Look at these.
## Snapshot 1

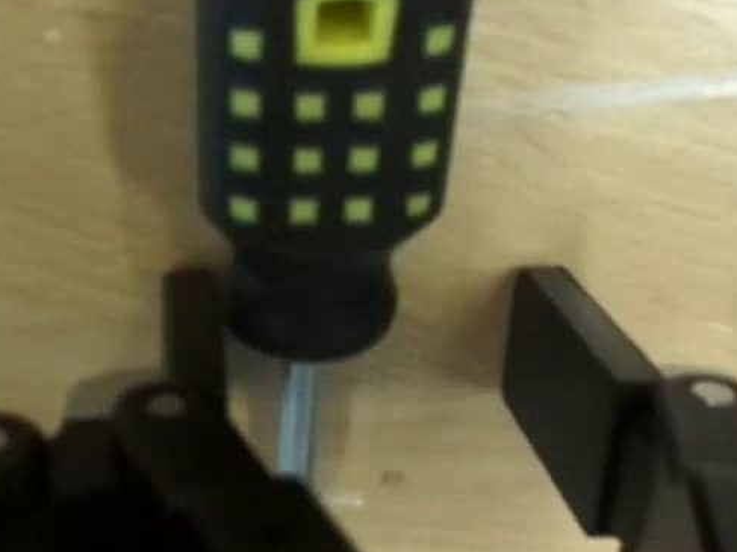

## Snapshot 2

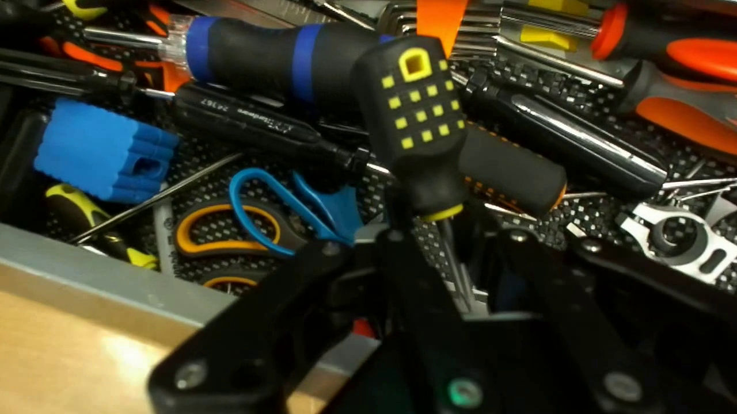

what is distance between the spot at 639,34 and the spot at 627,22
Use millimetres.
About 8 mm
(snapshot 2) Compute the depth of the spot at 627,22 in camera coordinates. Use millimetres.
About 205 mm
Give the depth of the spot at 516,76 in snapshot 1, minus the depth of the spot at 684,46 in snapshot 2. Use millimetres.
-45 mm
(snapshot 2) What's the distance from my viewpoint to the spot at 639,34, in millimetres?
About 205 mm
